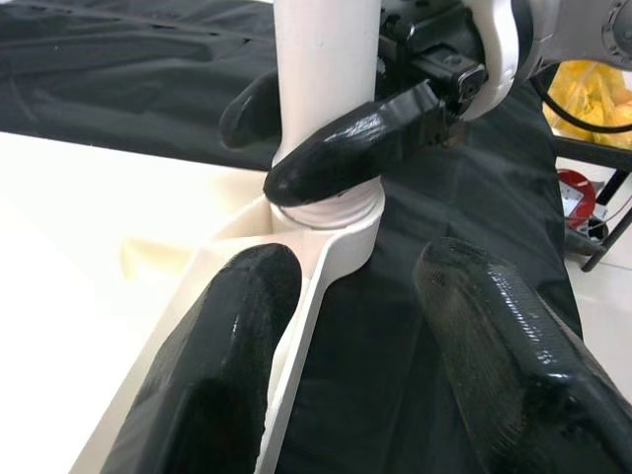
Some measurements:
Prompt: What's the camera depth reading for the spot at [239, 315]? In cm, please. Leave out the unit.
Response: 6.6

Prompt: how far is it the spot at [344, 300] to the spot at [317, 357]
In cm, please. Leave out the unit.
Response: 3.7

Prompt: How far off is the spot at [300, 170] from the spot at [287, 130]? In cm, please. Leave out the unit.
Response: 2.8

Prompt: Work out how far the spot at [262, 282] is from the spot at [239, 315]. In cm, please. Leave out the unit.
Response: 1.3

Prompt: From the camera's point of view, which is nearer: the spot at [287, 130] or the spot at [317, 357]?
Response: spot at [287, 130]

